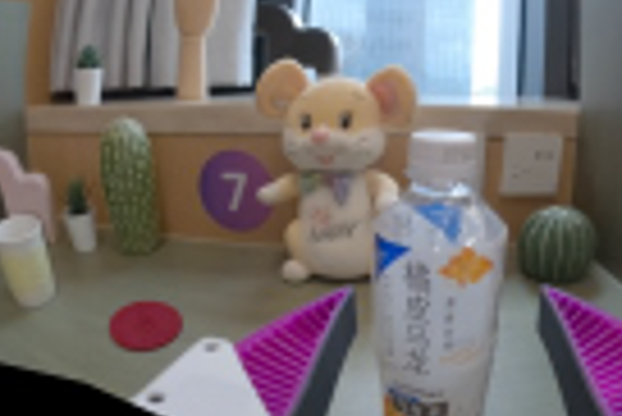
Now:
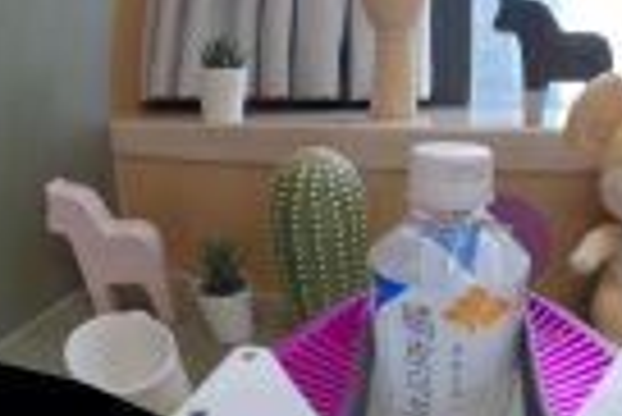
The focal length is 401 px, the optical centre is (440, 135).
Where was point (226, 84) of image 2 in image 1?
[88, 79]
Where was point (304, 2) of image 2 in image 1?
[157, 11]
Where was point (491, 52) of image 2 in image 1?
hidden
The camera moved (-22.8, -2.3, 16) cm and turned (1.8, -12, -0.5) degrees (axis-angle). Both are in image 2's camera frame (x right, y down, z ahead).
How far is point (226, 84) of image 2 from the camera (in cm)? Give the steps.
Same point in image 1: (88, 79)
Lens distortion: too large to triangulate
Depth ≈ 40.0 cm
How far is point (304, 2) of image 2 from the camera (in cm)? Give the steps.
Same point in image 1: (157, 11)
Lens distortion: too large to triangulate
Depth ≈ 65.3 cm
